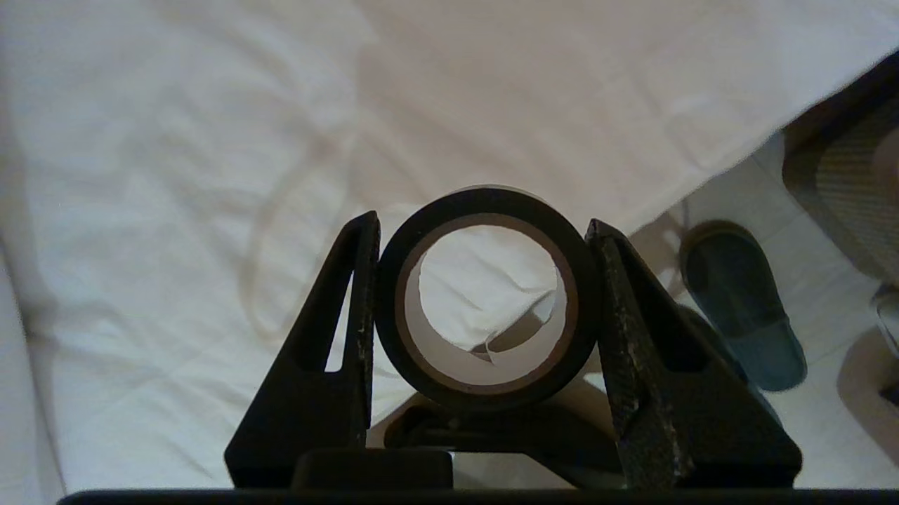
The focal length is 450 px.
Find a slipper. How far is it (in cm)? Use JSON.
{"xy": [737, 309], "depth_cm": 59.8}
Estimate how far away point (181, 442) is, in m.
0.25
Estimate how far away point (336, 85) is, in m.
0.18
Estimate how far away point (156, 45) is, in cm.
19.6
